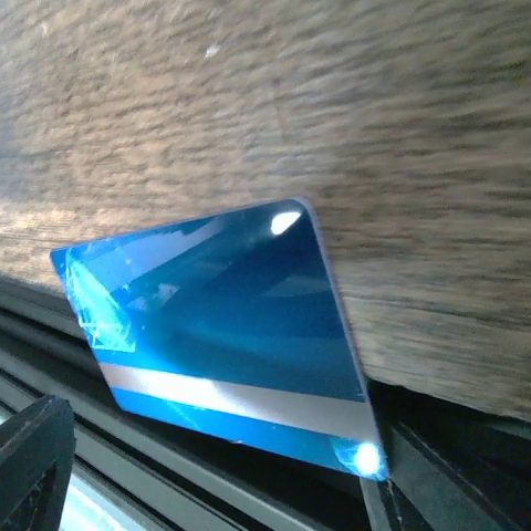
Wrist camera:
A cursor meant for the blue credit card at pixel (209, 315) was placed on the black frame rail at pixel (470, 469) by mistake. Which direction, as seen in this photo, corrects it: left or right?
left

If the picture were reflected across its vertical centre line, is the blue credit card at pixel (209, 315) then to the right or left of the black frame rail at pixel (470, 469)?
right

Scanning the photo from top to bottom, which of the blue credit card at pixel (209, 315) or the black frame rail at pixel (470, 469) would you reach last?
the black frame rail

If the two objects were slid sideways until they lined up along the camera's line of sight, which would block the other from view, the black frame rail at pixel (470, 469) or the blue credit card at pixel (209, 315)?
the black frame rail

If the two objects were slid sideways until they lined up along the camera's line of sight, which would block the other from view, the black frame rail at pixel (470, 469) or the blue credit card at pixel (209, 315)?
the black frame rail

